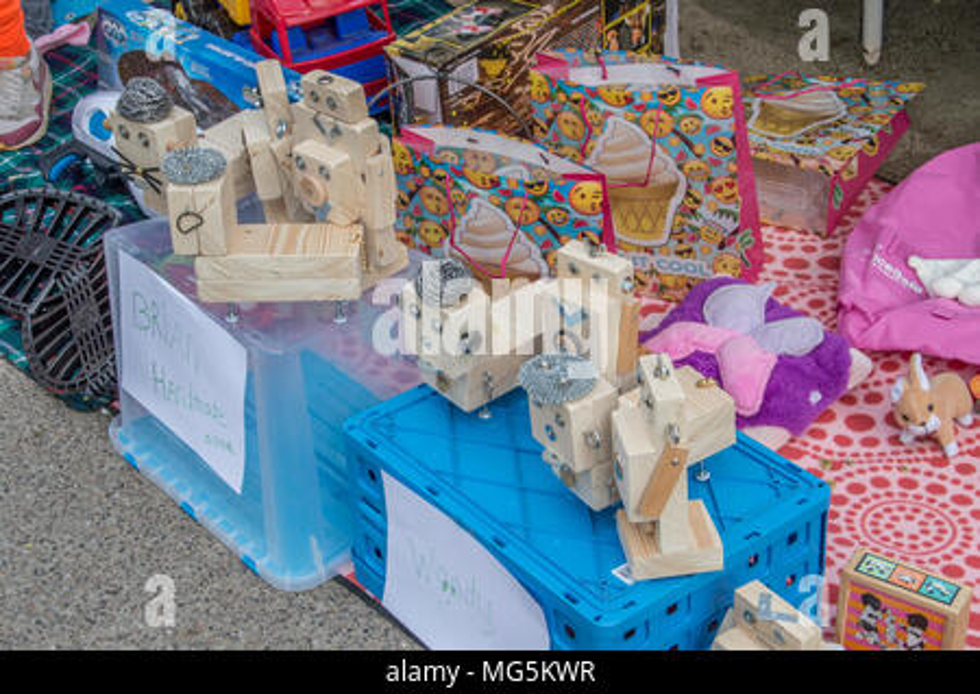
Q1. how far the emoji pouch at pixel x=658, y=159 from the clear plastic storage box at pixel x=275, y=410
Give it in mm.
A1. About 614 millimetres, straight-line.

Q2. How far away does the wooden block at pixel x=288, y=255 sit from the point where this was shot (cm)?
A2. Around 200.6 centimetres.

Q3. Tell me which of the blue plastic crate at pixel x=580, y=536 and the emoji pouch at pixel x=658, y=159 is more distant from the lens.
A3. The farther one is the emoji pouch.

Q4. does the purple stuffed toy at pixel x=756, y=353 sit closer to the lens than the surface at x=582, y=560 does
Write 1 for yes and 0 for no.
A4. 0

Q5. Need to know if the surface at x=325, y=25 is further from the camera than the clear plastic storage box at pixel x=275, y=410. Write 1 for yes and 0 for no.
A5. 1

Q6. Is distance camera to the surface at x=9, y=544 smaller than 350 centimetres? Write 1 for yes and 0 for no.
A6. 1

